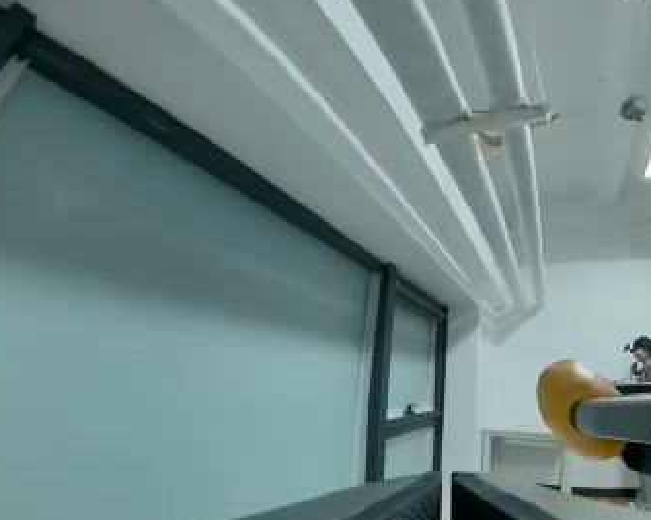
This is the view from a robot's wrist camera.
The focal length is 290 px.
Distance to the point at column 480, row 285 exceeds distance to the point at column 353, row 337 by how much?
0.83 meters
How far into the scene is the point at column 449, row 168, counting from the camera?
1.17 meters
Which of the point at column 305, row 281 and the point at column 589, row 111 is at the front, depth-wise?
the point at column 305, row 281
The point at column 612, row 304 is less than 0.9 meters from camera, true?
no
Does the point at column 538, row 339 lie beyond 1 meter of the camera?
yes
